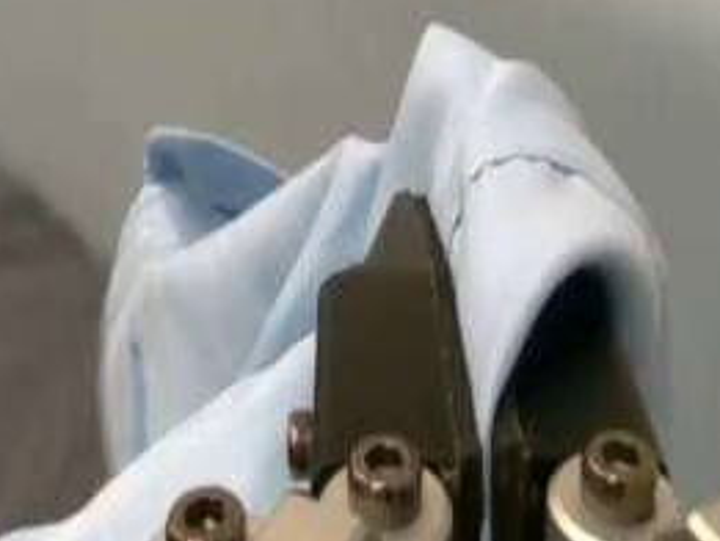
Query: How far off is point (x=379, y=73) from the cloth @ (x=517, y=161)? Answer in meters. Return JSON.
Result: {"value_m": 0.48}
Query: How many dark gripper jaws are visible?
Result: Two jaws.
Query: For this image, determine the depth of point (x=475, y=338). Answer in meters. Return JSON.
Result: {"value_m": 0.11}
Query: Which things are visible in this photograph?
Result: A pale blue piece of fabric and the dark jaws of a gripper with metal bolts are visible against a grey background.
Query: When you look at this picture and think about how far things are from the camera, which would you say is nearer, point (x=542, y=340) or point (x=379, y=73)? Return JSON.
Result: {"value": "point (x=542, y=340)"}
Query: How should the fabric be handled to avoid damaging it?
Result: Grip it gently and avoid tugging.
